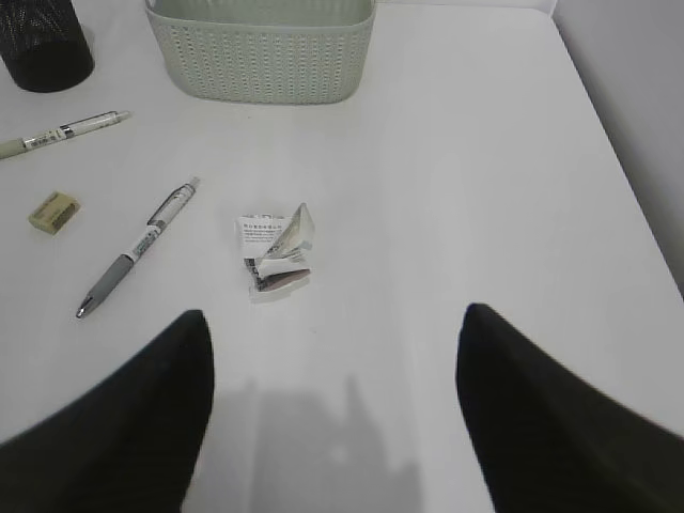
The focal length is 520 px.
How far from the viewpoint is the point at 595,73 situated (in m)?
0.574

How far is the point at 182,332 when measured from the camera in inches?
4.08

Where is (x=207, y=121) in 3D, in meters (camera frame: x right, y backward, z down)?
(-0.131, -0.504, -0.110)

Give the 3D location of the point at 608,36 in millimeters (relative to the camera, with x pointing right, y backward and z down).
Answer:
(275, -550, -208)

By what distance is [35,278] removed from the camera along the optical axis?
391 mm

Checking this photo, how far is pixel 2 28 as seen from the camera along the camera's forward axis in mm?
471

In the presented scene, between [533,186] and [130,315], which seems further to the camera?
[533,186]

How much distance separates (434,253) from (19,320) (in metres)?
0.306

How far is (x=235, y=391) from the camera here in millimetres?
344

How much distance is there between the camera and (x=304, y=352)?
362 millimetres

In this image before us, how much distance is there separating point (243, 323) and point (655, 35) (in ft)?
1.448

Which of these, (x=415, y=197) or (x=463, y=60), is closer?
(x=415, y=197)

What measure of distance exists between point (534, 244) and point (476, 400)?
34.3 centimetres

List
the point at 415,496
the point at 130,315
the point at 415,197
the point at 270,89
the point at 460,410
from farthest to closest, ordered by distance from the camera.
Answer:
the point at 270,89, the point at 415,197, the point at 130,315, the point at 460,410, the point at 415,496

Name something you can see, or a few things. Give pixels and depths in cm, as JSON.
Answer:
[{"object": "waste paper", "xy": [276, 251], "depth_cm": 39.4}]

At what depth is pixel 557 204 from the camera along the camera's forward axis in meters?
0.454

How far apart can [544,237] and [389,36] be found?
0.307m

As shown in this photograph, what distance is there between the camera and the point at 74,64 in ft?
1.701
